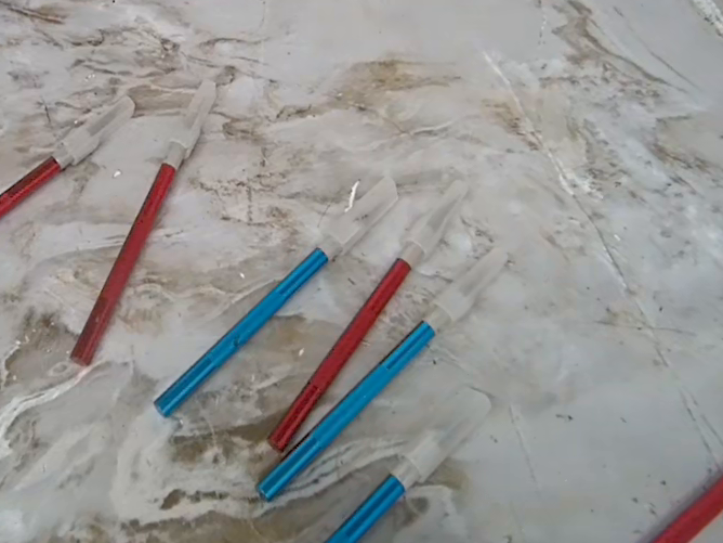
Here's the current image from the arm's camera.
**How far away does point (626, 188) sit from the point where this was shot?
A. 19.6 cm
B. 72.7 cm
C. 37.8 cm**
C.

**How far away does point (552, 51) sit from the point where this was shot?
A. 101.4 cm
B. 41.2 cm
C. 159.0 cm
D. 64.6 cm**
B.

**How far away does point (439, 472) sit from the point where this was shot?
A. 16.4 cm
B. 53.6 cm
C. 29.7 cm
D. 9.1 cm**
C.

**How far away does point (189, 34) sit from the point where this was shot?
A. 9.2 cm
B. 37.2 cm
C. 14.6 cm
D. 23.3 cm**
B.

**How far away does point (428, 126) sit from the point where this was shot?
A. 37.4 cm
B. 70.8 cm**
A.

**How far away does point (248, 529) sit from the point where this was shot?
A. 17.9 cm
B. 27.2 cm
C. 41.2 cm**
B.

